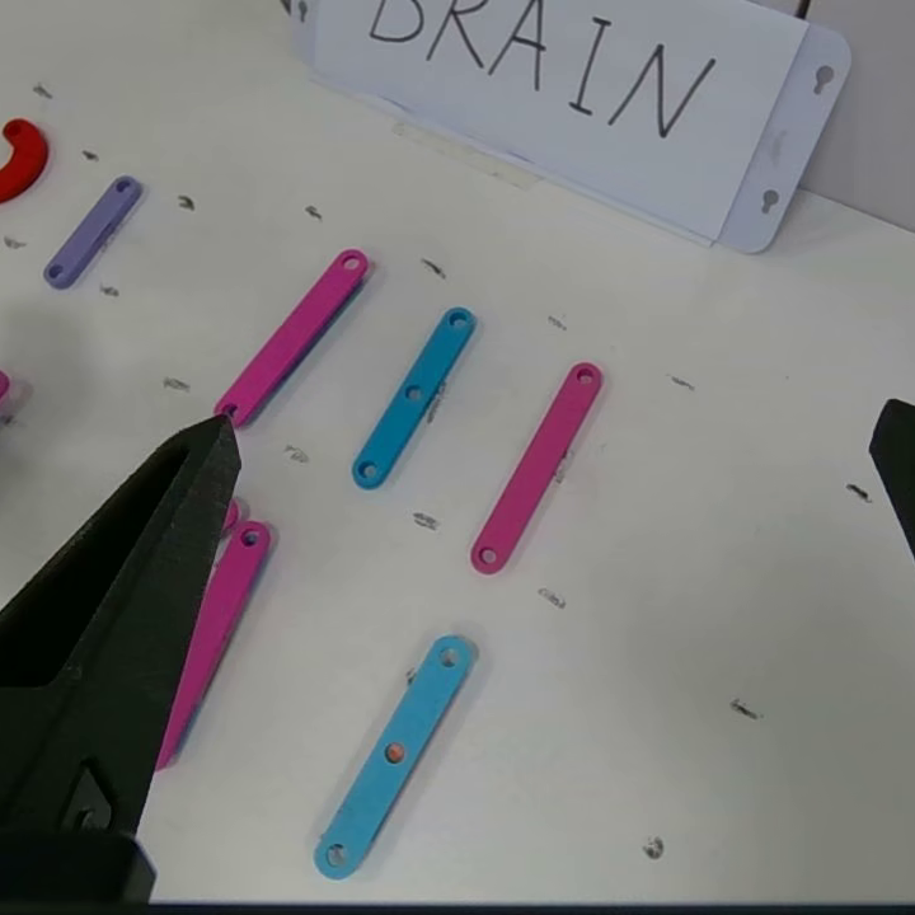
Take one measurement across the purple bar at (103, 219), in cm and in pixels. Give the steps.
Real size ≈ 8.7 cm
Opposite edges: (51, 287), (135, 180)
Size in pixels = √((135 − 51)² + (287 − 180)²) = 136 px
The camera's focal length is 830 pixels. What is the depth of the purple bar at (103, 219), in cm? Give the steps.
Depth = focal length × real size / size in pixels = 830 × 8.7 / 136 = 53.1 cm
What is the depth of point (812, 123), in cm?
42.4
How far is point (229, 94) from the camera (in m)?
0.56
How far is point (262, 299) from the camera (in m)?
0.49
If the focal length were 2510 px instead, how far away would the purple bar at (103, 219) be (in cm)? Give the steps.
Depth = focal length × real size / size in pixels = 2510 × 8.7 / 136 = 160.6 cm
